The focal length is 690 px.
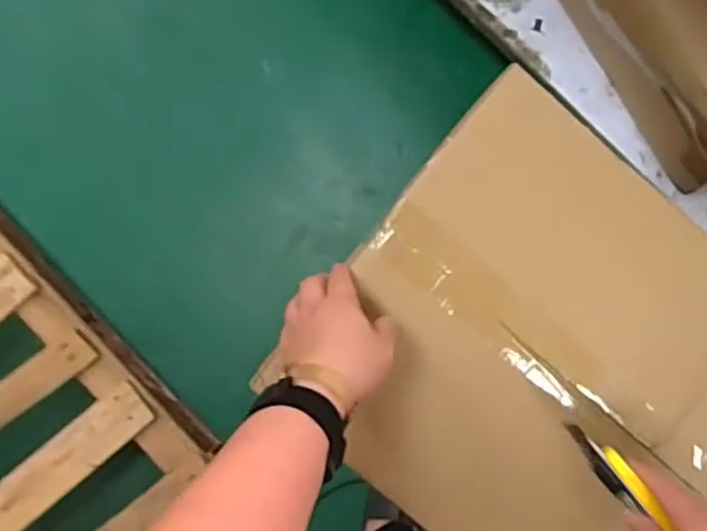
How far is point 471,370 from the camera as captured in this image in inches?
23.71

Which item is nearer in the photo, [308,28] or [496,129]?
[496,129]

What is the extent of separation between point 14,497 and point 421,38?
0.890 meters

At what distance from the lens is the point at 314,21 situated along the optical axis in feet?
3.772

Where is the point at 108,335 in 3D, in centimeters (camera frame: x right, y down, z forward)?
(-35.0, 10.8, 111.8)

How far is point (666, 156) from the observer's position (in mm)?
938

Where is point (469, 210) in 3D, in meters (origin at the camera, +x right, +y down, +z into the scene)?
(0.104, -0.048, 0.596)

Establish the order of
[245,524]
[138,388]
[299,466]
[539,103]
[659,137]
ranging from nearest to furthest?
[245,524] < [299,466] < [539,103] < [659,137] < [138,388]

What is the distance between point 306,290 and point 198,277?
0.608m

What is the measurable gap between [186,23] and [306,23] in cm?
18.7

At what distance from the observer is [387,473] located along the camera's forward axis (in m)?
0.596

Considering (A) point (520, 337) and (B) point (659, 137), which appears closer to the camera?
(A) point (520, 337)

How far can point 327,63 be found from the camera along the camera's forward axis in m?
1.144

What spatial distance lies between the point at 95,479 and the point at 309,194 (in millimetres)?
520

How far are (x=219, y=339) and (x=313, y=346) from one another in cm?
63.7

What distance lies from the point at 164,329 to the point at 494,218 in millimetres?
680

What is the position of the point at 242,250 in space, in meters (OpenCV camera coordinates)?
(-0.159, -0.021, 1.126)

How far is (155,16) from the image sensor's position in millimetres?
1196

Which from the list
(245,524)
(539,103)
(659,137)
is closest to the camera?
(245,524)

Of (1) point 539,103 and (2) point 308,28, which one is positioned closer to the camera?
(1) point 539,103

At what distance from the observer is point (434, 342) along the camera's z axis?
1.958ft

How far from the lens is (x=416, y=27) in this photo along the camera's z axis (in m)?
1.105

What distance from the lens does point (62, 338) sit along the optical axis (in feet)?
3.460
